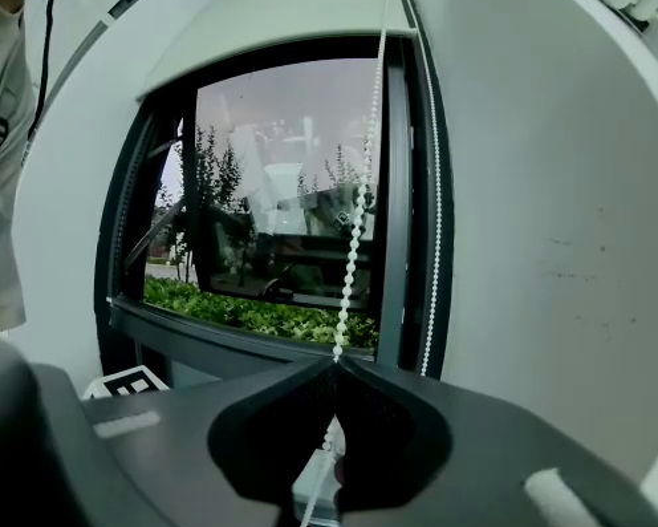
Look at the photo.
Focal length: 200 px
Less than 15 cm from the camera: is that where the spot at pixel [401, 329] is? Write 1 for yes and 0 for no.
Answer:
0
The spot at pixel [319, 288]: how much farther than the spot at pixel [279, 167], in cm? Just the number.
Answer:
9.5
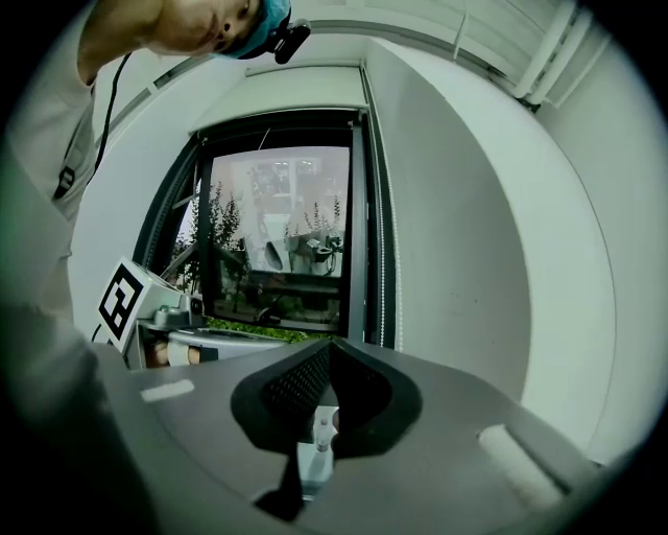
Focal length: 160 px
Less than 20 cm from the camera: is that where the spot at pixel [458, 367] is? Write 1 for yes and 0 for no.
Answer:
1
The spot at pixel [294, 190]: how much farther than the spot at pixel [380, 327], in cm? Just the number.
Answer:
29.4
